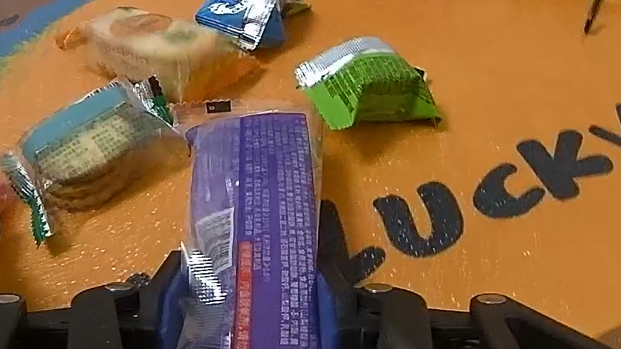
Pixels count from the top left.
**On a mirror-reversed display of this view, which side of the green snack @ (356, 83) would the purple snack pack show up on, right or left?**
right

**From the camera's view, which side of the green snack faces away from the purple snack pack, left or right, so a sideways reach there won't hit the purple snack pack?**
right

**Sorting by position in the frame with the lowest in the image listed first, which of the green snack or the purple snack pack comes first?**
the purple snack pack

